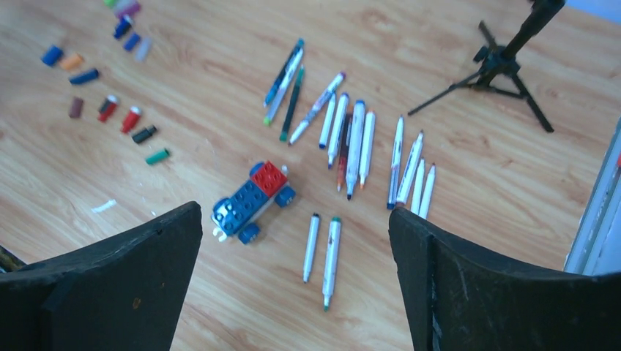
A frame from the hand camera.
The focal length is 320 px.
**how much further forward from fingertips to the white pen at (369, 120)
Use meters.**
Around 0.245 m to go.

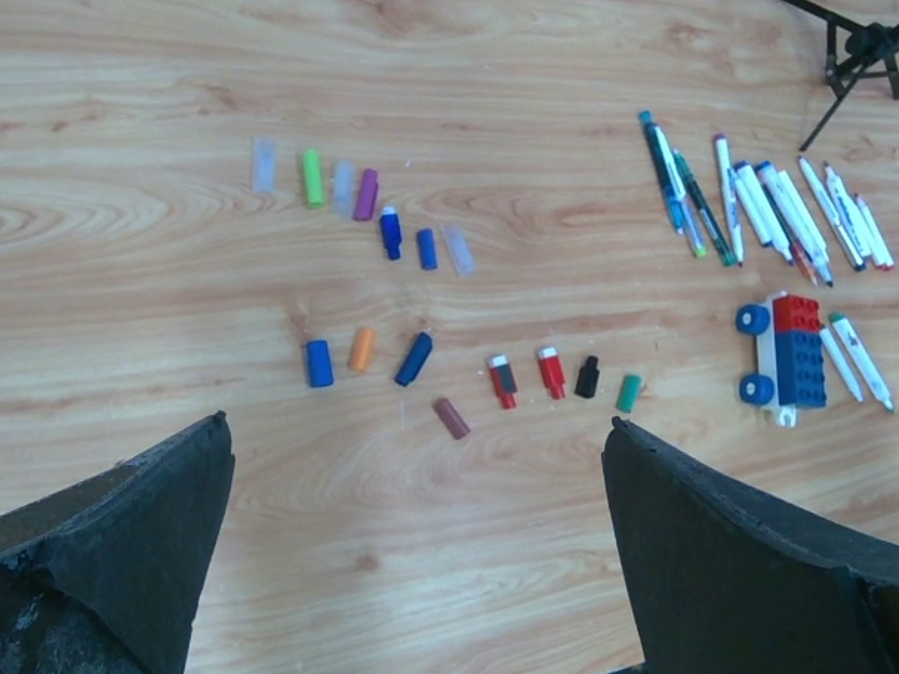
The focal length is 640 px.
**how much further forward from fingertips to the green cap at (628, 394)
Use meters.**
Around 0.224 m to go.

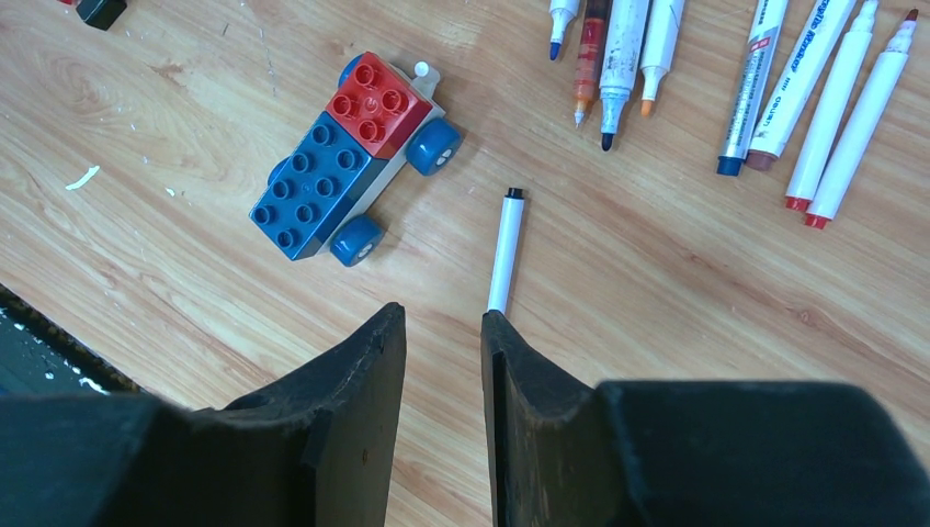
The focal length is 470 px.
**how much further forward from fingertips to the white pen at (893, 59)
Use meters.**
Around 0.095 m to go.

